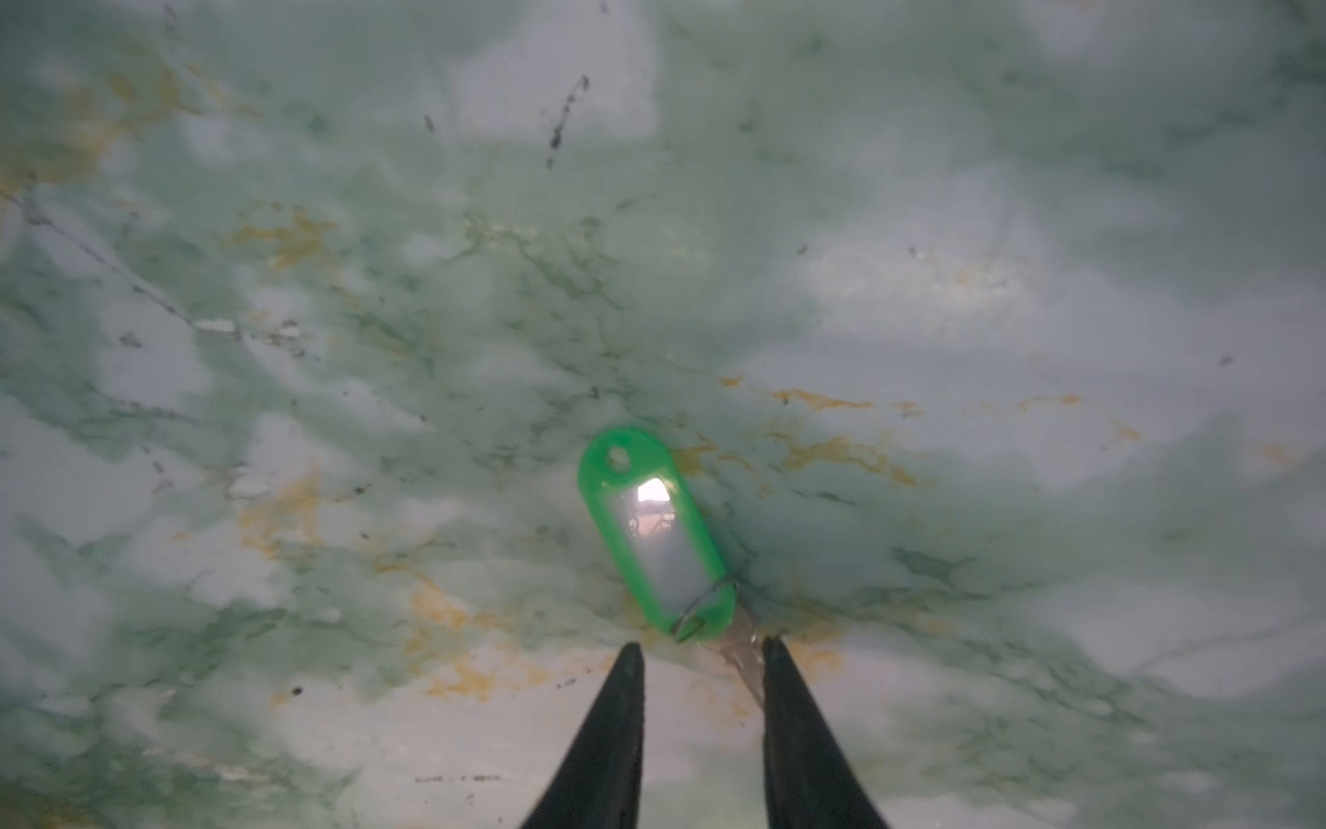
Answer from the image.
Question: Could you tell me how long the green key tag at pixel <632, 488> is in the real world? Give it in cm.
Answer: 4.9

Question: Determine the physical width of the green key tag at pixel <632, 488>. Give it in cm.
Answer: 2.1

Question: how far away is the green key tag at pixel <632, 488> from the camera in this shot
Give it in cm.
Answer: 9.7

